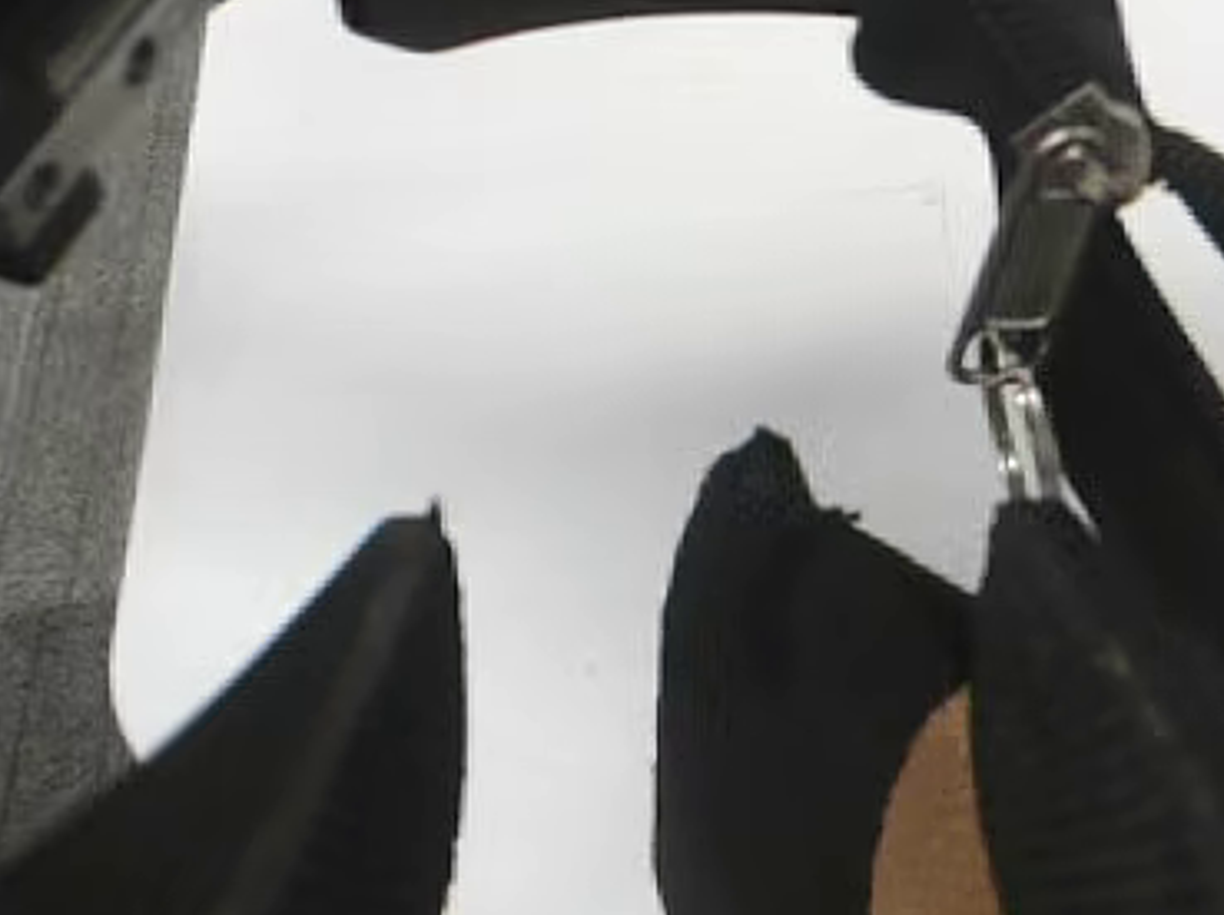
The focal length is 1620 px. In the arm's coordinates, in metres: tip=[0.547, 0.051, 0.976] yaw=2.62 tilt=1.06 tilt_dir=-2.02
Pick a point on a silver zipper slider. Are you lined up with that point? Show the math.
Silver zipper slider: pixel (1086, 150)
Spot straight below the gripper: (790, 886)
Error right in the image ~ 0.030 m
Error up in the image ~ 0.026 m
Image right, in the arm's axes = (cos(yaw), sin(yaw)) = (cos(2.62), sin(2.62)) = (-0.867, 0.498)
Image up, in the arm's axes = (-sin(yaw), cos(yaw)) = (-0.498, -0.867)
Move = error right * image right + error up * image up = 0.030 * (-0.867, 0.498) + 0.026 * (-0.498, -0.867) = (-0.039, -0.008) m
Target = tip + move = (0.547, 0.051) + (-0.039, -0.008) = (0.508, 0.043) m
Distance to move = sqrt((-0.039)**2 + (-0.008)**2) = 0.040 m
Lined up (within 0.02 m)? 0.040 >= 0.02, so no
